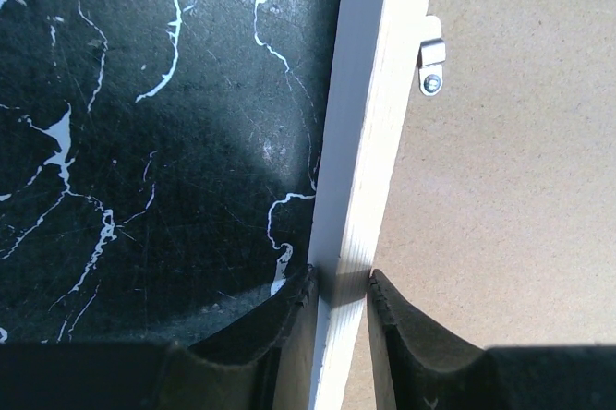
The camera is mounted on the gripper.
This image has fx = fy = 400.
Q1. If the gripper moves 19 mm in the direction it points, is it still short of the metal clip seen at 431,57, or not? (yes/no)
A1. Yes.

Q2. In which lateral direction, left or right, does the metal clip seen at 431,57 sit relative to the gripper?
A2. Right.

